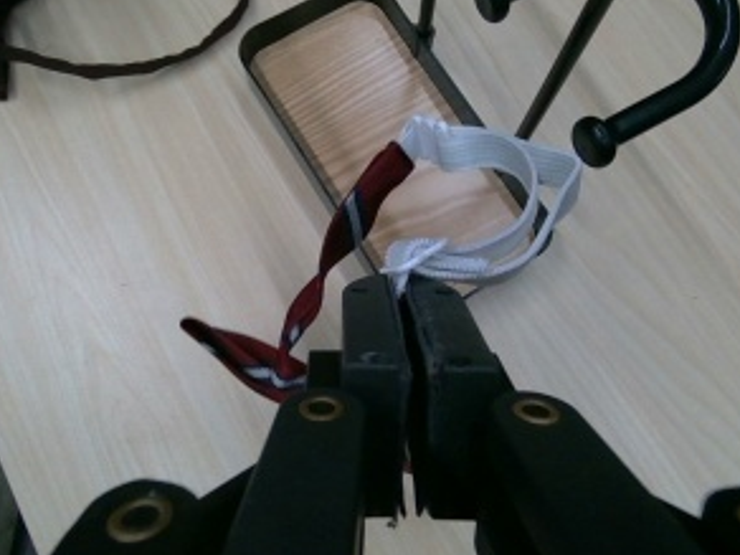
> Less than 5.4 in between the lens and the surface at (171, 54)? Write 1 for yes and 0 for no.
0
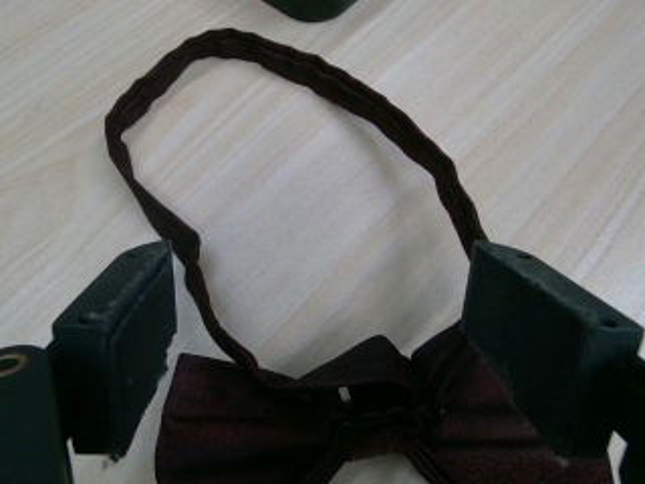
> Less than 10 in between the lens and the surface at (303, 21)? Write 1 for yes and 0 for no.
1
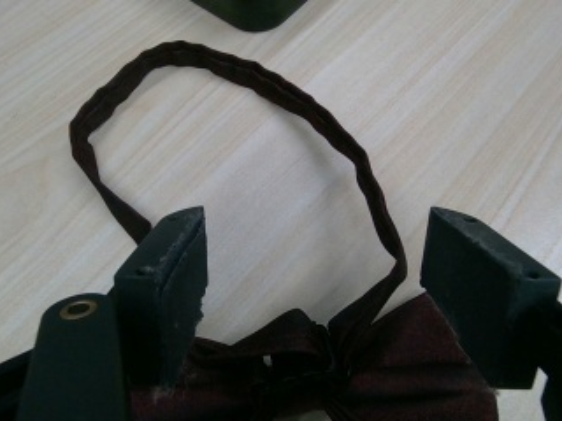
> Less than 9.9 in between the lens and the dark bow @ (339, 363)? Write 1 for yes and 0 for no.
1
